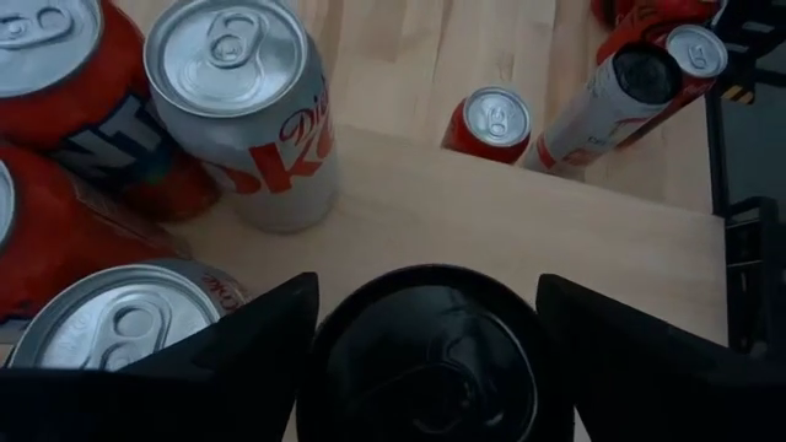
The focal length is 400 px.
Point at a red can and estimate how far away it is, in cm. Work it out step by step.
Position in the image: (489, 128)
Endpoints: (453, 113), (530, 132)
Size in pixels = √((530 − 453)² + (132 − 113)²) = 79 px
Physical size ≈ 6.0 cm
Distance from the camera = focal length × physical size ÷ size in pixels = 400 × 6.0 ÷ 79 = 30.4 cm
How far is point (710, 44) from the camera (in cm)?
34.6
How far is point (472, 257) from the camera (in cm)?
24.9
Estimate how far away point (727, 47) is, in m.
0.658
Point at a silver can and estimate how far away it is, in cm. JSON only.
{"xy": [634, 85], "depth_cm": 28.9}
